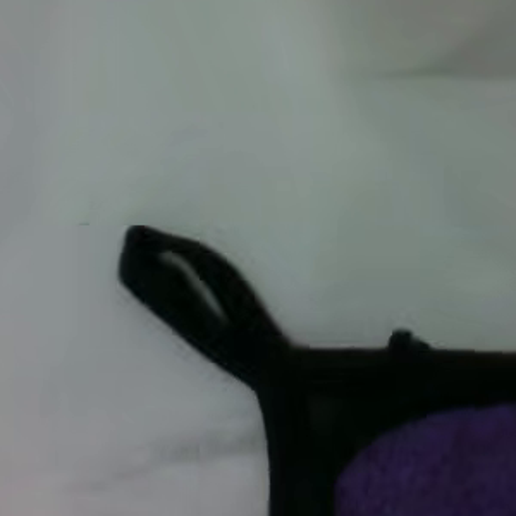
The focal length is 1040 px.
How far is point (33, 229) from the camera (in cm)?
29.7
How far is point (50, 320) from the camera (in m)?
0.29
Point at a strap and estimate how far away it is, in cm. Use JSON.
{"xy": [181, 279], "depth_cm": 28.7}
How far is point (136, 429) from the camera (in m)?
0.28
